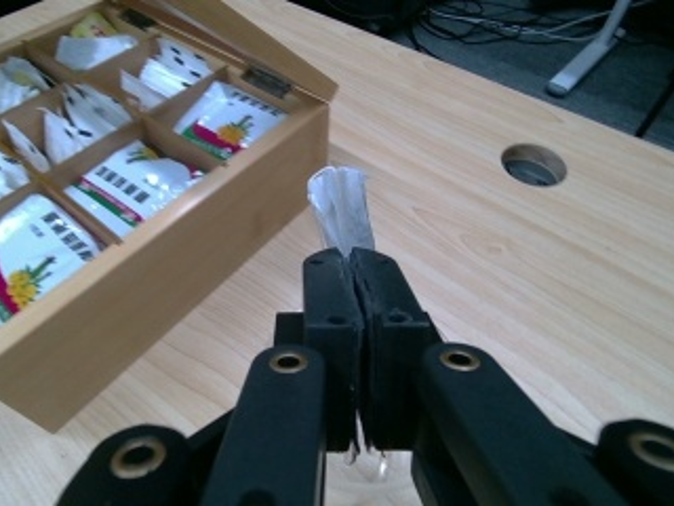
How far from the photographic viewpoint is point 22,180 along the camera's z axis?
0.234 meters

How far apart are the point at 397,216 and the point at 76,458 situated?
0.240 m

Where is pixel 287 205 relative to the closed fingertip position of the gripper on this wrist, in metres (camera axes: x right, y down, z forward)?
(-0.034, -0.040, 0.189)

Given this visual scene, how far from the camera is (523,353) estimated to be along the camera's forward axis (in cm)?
26.9

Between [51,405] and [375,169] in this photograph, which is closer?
[51,405]

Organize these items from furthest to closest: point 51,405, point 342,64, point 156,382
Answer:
point 342,64 → point 156,382 → point 51,405

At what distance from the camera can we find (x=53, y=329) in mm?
189

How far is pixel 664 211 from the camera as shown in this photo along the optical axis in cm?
34.1

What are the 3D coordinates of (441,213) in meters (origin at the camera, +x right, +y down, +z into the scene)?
(0.073, -0.028, 0.330)

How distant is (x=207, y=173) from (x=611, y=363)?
0.253 metres

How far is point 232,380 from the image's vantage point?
9.75 inches

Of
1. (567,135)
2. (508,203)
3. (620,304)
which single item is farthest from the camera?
(567,135)

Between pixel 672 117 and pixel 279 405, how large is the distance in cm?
184.2

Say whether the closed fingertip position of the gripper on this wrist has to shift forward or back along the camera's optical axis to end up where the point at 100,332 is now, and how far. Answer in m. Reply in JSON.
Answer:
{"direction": "forward", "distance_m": 0.101}

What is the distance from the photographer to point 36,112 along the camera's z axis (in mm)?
276

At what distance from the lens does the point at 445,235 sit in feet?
1.046

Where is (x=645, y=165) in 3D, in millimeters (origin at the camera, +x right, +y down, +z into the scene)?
(239, -68, 370)

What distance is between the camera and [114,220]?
22.9cm

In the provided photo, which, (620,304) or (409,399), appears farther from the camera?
(620,304)

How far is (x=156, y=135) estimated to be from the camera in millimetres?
266

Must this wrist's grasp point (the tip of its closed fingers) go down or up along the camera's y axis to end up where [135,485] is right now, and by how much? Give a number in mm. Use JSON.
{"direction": "down", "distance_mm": 19}

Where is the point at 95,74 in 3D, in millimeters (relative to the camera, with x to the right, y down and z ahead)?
(-163, -120, 297)

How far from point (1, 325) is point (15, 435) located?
0.268 ft

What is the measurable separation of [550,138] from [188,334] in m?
0.322

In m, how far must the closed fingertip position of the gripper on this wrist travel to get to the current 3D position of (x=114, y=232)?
0.150

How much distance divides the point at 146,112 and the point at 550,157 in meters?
0.302

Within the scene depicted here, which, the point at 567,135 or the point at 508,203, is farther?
the point at 567,135
